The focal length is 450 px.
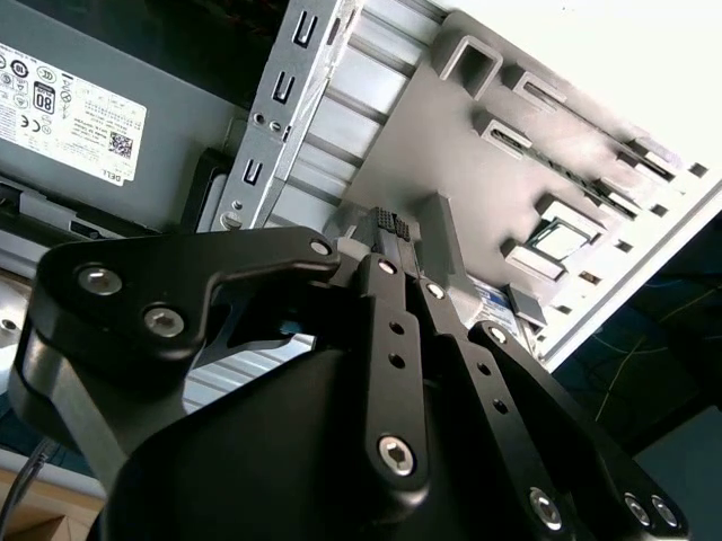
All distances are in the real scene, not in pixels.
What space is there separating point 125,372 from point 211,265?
0.090ft

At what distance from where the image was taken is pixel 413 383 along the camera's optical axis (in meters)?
0.082

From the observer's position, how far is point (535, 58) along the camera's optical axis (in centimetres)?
31.2

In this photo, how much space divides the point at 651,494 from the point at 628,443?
6.727 feet

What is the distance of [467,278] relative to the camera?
26.8 centimetres

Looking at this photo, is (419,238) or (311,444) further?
(419,238)

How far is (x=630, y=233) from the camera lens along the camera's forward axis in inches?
15.10

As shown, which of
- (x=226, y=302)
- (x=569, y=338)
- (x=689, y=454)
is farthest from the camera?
(x=689, y=454)

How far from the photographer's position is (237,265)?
0.093 metres

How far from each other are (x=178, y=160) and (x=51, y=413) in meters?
0.146

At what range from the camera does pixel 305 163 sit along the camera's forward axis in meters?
0.364

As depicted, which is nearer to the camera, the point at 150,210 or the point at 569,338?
the point at 150,210

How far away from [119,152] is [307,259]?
14.2 cm

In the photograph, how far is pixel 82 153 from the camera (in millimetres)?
203

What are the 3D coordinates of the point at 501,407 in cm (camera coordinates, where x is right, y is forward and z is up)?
(2.8, 8.8, -2.8)

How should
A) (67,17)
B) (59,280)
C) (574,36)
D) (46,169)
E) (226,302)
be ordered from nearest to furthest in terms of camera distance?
(59,280) → (226,302) → (67,17) → (46,169) → (574,36)

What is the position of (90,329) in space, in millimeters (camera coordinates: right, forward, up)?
(-40, 66, -9)

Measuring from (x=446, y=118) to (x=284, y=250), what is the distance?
26.4 cm

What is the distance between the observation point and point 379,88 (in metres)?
0.329

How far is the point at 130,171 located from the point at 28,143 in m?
0.046

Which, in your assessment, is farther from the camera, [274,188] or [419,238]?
[419,238]

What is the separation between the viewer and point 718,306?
1367 mm

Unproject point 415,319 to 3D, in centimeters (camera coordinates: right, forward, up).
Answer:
(1.3, 10.4, -1.2)
